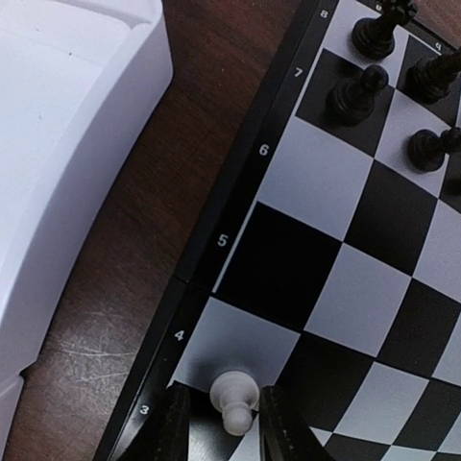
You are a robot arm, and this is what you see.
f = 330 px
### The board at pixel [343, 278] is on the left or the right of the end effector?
right

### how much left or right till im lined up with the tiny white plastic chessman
right: 0.3 cm

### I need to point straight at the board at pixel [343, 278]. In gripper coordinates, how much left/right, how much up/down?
right: 3.9 cm; up: 3.1 cm

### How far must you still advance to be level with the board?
2.4 cm

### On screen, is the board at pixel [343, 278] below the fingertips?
no

